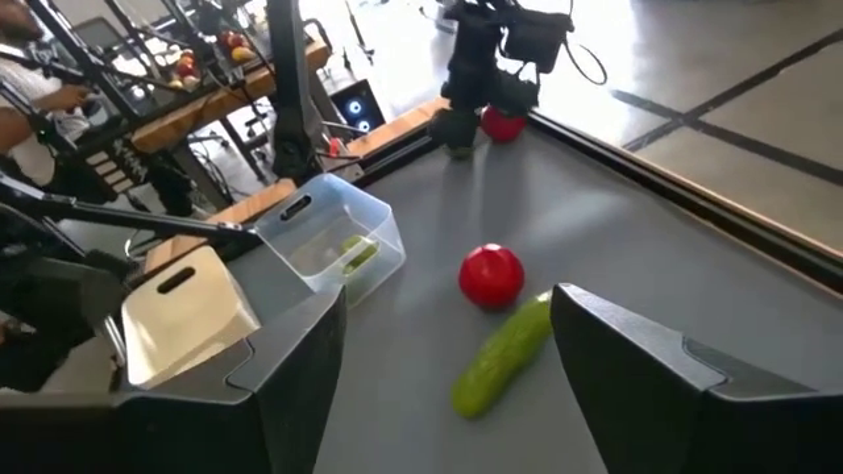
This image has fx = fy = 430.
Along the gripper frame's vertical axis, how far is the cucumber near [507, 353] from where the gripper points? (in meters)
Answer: down: 0.184 m
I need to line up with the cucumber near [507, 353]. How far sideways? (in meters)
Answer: right: 0.069 m
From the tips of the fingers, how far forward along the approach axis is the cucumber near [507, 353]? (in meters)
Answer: about 0.236 m
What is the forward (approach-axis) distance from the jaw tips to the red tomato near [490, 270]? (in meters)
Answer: about 0.311 m
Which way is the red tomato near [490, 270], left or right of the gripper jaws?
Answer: right
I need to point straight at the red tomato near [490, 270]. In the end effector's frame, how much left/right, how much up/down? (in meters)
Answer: right: 0.061 m, down: 0.134 m
